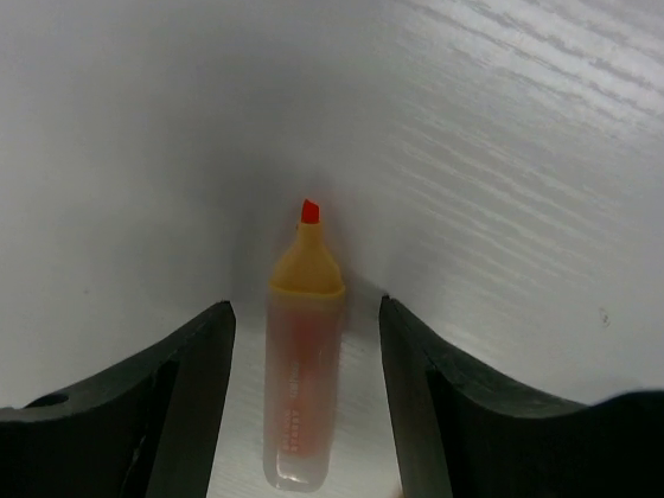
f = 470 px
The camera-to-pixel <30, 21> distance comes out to 5.1 inches.
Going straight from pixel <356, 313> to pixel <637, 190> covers 3.5 inches.
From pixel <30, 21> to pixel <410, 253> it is 5.1 inches.
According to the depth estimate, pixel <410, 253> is 5.7 inches from the camera.
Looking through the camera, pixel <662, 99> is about 4.9 inches away.
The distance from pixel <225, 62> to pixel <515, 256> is 4.0 inches.
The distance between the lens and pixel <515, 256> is 5.6 inches.
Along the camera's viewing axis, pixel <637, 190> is 5.3 inches out.
